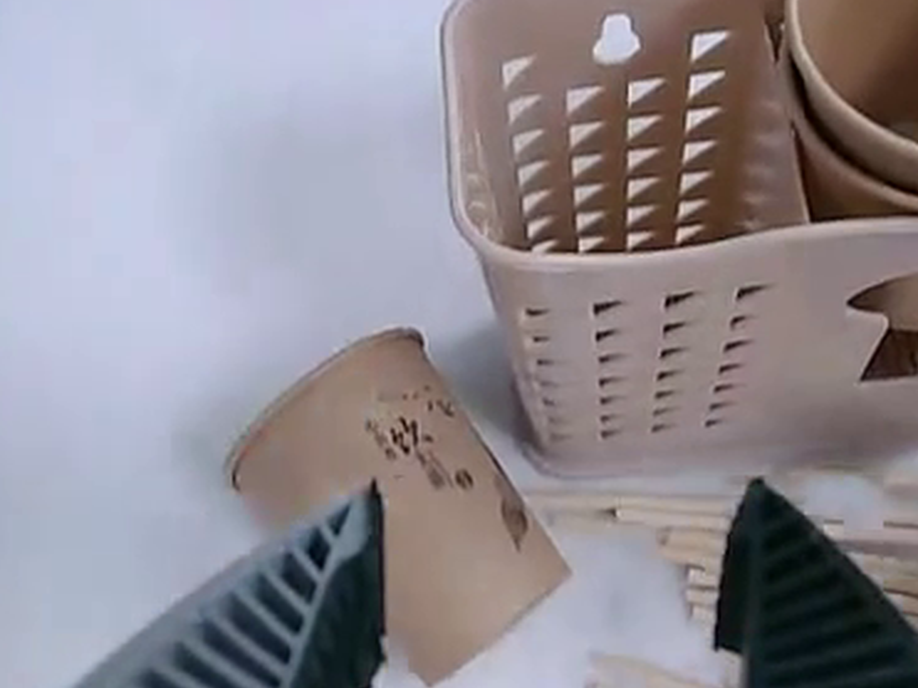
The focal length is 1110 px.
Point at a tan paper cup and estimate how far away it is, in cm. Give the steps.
Position in the image: (466, 558)
Opposite edges: (300, 379), (511, 626)
Size in the image = sqrt((511 - 300)^2 + (626 - 379)^2) = 325 px
Physical size ≈ 8.7 cm
Distance from the camera = focal length * physical size / size in the image = 1110 * 8.7 / 325 = 29.7 cm
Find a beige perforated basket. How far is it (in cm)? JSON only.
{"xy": [681, 318], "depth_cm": 23.4}
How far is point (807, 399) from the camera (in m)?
0.297
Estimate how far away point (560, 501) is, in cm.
35.0
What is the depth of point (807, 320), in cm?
24.0
